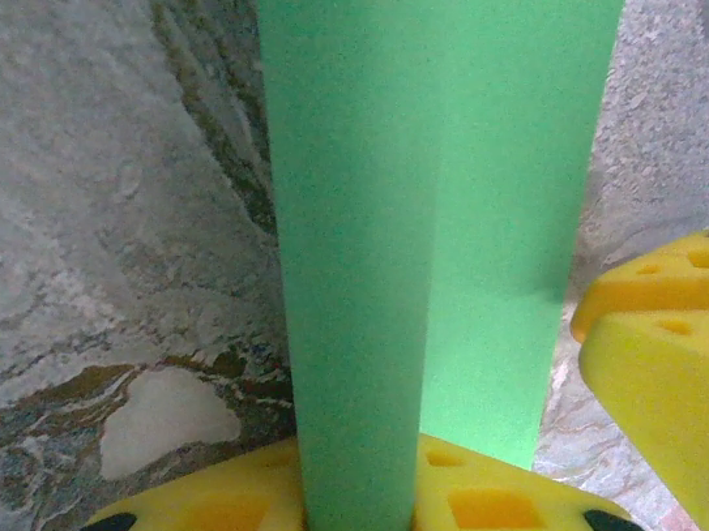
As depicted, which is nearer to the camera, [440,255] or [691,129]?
[440,255]

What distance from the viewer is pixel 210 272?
7.3cm

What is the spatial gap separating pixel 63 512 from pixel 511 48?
0.099 metres

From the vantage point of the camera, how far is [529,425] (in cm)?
13.2

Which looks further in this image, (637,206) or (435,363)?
(637,206)

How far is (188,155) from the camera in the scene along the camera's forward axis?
65 millimetres

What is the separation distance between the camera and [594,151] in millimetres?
111

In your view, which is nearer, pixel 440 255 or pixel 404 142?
pixel 404 142

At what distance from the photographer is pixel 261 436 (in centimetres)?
8.9

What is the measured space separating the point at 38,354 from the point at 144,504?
0.024m

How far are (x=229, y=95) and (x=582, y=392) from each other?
0.133m

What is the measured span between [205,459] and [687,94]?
135mm

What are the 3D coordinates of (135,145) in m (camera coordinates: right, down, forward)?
(-0.026, -0.014, 0.061)

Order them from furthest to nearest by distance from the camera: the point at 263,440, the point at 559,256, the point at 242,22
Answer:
1. the point at 559,256
2. the point at 263,440
3. the point at 242,22

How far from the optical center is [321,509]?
6.1 centimetres

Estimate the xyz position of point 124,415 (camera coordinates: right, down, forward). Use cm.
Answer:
(-3.3, 2.2, 7.3)

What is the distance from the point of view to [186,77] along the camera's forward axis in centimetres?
6.2

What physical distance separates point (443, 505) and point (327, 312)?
33 mm

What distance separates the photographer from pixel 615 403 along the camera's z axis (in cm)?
9.8

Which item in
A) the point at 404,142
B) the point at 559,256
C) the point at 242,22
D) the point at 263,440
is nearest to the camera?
the point at 404,142

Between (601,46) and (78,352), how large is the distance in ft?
0.336

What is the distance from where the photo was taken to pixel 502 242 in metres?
0.100

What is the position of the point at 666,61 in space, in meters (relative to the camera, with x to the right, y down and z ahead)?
(0.070, -0.046, 0.114)
